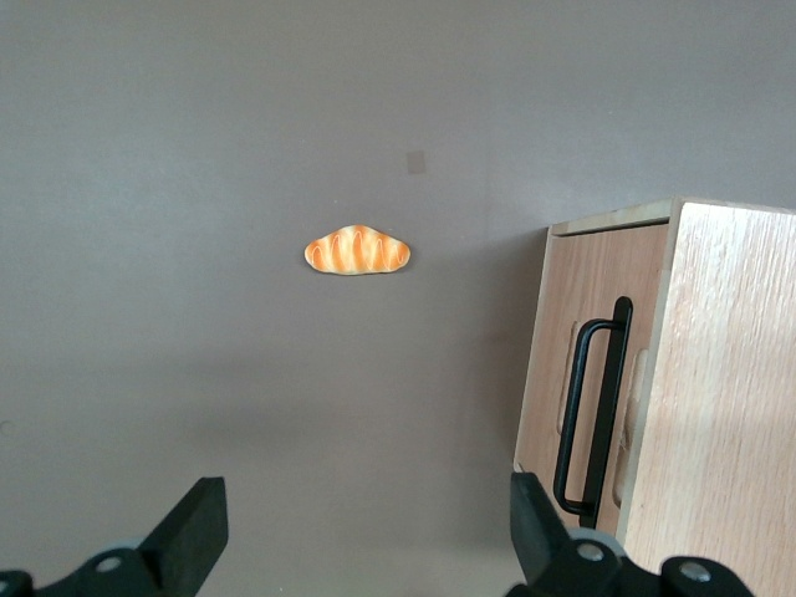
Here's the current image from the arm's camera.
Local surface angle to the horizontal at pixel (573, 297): 90°
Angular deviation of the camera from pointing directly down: 5°
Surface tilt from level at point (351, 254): 9°
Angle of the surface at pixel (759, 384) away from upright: 89°
